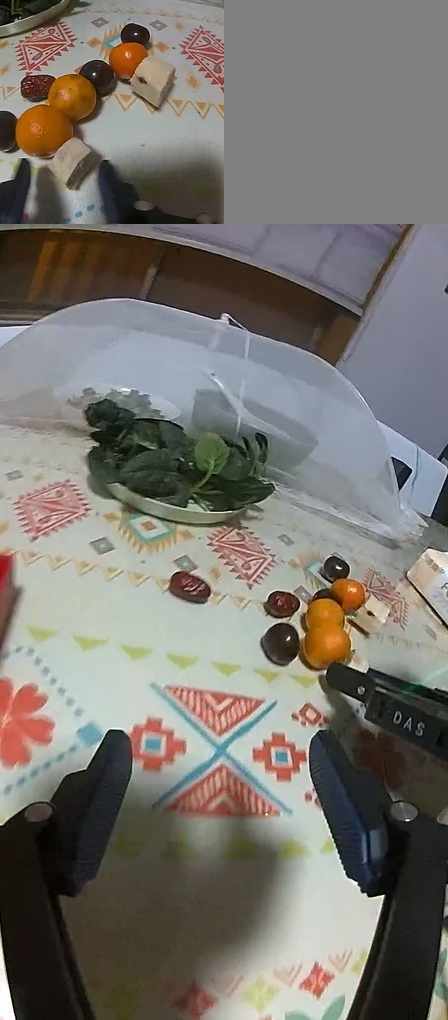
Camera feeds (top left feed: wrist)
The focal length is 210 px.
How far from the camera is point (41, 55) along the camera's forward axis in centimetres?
20.5

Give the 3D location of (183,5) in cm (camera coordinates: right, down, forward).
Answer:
(11.3, -15.2, 27.0)

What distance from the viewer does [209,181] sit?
0.412 ft

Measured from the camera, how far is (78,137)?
0.147 m

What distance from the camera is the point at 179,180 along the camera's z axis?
127 mm

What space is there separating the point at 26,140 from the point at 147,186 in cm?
7.9

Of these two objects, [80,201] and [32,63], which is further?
[32,63]

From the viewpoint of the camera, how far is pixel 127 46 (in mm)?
158

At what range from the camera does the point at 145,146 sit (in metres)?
0.142

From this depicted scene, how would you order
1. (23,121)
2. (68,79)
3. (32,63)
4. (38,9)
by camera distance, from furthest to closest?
1. (38,9)
2. (32,63)
3. (68,79)
4. (23,121)

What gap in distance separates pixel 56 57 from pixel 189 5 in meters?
0.213

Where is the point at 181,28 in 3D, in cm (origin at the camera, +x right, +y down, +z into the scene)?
(8.7, -9.7, 23.0)

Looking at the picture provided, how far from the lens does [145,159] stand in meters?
0.137

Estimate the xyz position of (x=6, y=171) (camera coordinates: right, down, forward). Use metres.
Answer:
(-0.072, 0.042, 0.130)

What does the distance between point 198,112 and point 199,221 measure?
0.333 feet

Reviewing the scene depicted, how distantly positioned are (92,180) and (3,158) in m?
0.067

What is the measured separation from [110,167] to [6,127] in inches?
2.87

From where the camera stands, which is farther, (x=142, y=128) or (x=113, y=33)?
(x=113, y=33)

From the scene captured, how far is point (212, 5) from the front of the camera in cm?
27.4

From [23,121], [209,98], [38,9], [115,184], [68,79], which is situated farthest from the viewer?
[38,9]

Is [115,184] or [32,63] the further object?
[32,63]

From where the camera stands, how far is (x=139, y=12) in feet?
0.832

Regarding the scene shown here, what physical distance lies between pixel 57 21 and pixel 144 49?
14.5 cm
